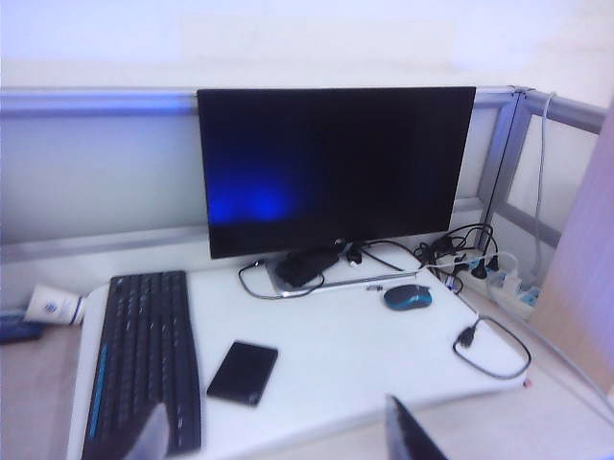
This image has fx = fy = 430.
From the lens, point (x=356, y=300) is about 898 mm away.
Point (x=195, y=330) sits 790 mm from the camera.
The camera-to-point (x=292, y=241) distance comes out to 896 mm.
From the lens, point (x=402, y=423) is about 84 mm away.
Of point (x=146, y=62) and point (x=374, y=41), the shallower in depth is point (x=146, y=62).
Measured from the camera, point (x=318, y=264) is 966 mm away.
